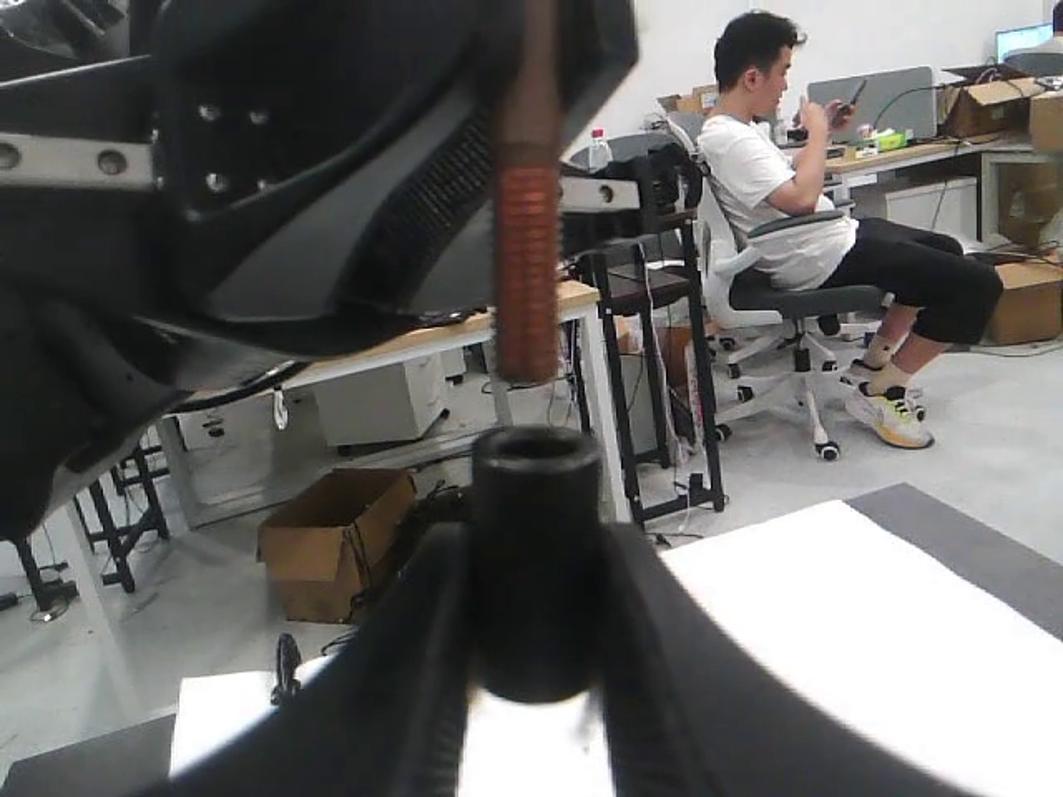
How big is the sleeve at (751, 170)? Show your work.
True span: about 18.0 cm
Edges: (731, 143), (770, 194)
Span in pixels = sqrt((770 - 731)^2 + (194 - 143)^2) = 64 px
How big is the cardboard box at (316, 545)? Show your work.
True span: about 30.7 cm
Edges: (259, 545), (392, 545)
Span in pixels = 392 - 259 = 133 px
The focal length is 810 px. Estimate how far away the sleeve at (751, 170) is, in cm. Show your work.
Depth = focal length * true span / span in pixels = 810 * 18.0 / 64 = 227.8 cm
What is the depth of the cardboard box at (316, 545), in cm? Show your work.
Depth = focal length * true span / span in pixels = 810 * 30.7 / 133 = 187.0 cm
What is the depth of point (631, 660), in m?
0.09
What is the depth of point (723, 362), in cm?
308.0
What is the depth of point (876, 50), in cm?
435.8
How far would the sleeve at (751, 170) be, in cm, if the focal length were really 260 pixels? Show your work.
Depth = focal length * true span / span in pixels = 260 * 18.0 / 64 = 73.1 cm
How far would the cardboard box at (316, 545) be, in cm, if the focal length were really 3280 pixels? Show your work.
Depth = focal length * true span / span in pixels = 3280 * 30.7 / 133 = 757.1 cm
